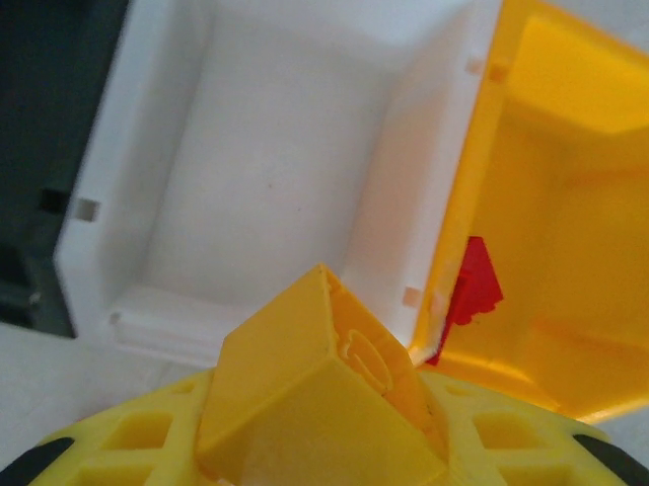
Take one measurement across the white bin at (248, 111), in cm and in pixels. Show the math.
Real size ≈ 11.9 cm
Edge pixels: (98, 117), (443, 210)
Size in the image = √((443 − 98)² + (210 − 117)²) = 357 px
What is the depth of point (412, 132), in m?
0.177
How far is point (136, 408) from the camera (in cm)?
7.1
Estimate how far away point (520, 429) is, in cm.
6.5
